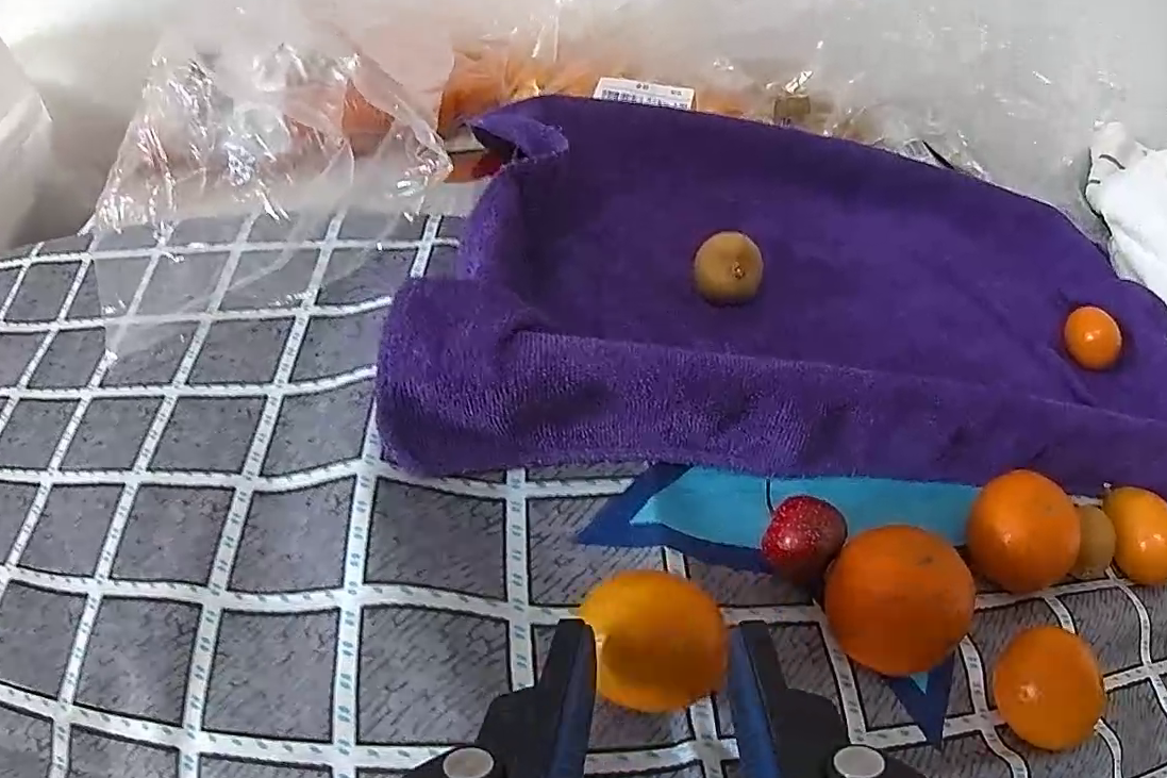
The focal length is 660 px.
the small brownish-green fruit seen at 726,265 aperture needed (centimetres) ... 2.5
